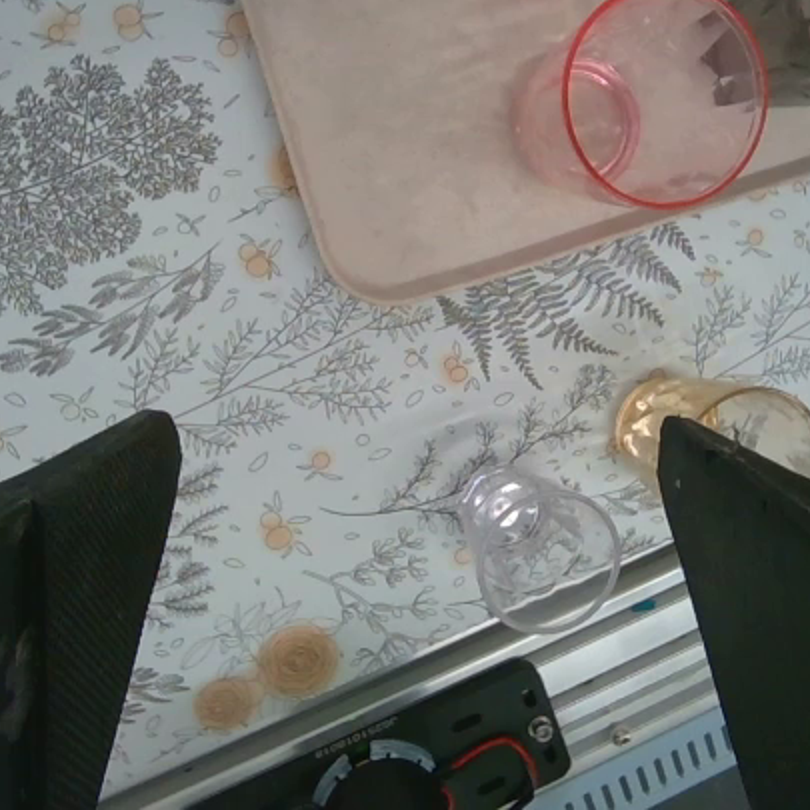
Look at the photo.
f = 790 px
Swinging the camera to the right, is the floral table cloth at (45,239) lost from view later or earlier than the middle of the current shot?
earlier

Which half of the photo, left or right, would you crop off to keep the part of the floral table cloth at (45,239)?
right

